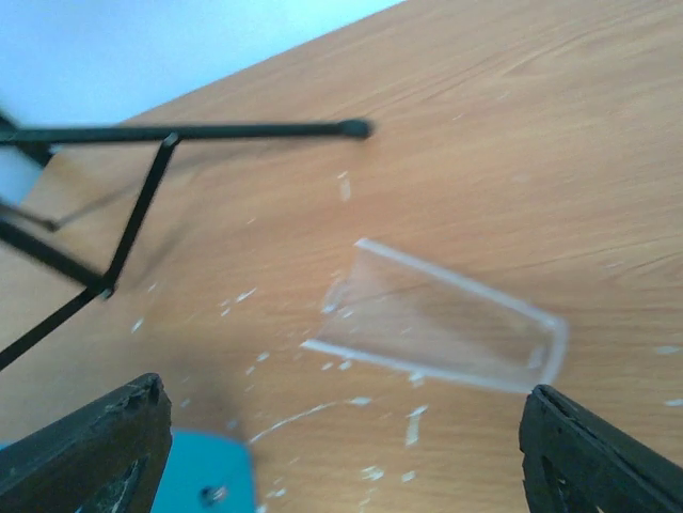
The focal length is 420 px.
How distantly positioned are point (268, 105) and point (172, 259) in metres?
0.21

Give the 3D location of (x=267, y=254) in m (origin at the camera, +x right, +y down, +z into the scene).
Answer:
(-0.060, 0.000, 0.340)

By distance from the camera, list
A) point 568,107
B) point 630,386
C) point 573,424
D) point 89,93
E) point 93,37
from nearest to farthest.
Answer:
point 573,424 → point 630,386 → point 568,107 → point 93,37 → point 89,93

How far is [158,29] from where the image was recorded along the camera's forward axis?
21.21 inches

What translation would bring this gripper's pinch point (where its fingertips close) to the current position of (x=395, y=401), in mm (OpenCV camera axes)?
(28, 47, 132)

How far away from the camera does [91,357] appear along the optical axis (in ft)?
1.22

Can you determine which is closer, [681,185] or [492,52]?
[681,185]

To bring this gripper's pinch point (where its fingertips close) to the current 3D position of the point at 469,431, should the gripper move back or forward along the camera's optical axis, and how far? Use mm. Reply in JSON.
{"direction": "forward", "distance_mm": 108}

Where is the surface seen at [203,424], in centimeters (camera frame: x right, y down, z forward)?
(-9.2, 11.3, 27.7)

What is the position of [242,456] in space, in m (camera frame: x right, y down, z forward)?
(-0.057, 0.118, 0.243)

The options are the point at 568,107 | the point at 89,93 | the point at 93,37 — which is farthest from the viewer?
the point at 89,93

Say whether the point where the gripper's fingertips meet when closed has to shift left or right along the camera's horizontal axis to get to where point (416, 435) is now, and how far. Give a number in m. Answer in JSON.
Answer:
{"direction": "right", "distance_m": 0.037}

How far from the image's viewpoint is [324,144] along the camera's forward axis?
387 mm

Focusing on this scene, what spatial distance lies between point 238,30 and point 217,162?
0.644ft

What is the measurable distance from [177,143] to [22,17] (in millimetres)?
457

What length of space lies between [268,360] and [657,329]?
0.717 feet

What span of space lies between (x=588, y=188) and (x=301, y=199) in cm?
21.4

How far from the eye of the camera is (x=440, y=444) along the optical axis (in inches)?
8.11

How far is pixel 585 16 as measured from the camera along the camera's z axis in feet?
1.06

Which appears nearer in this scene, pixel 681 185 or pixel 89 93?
pixel 681 185

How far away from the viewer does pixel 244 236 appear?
0.37 meters

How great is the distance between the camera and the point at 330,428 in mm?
236

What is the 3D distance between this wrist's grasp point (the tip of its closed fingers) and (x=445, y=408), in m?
0.14

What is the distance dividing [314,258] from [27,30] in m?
0.57

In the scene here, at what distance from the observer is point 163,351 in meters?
0.33

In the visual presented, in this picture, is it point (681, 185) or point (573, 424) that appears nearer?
point (573, 424)

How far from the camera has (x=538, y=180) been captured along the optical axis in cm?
26.4
